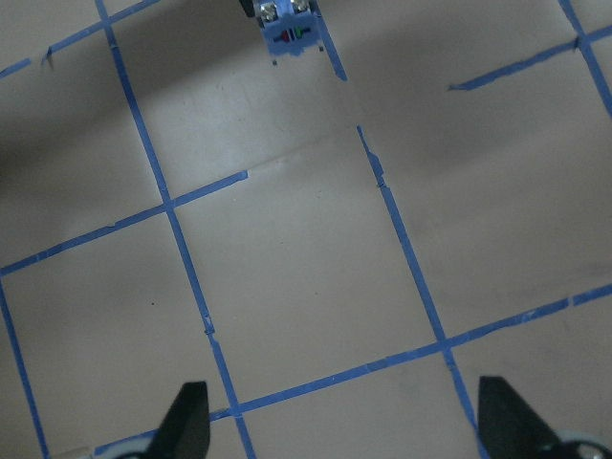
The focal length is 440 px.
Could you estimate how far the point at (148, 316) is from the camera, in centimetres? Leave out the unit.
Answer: 52.3
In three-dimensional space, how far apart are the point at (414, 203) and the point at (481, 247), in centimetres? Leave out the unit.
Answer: 8.2
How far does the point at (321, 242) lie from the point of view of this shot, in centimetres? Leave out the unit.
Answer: 49.2
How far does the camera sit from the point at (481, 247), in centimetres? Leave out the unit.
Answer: 46.4
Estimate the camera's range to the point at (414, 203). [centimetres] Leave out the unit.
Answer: 47.7
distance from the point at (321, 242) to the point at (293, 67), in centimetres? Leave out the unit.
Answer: 20.1
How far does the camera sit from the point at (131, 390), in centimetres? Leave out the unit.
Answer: 52.3
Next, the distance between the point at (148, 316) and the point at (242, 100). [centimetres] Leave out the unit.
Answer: 27.5
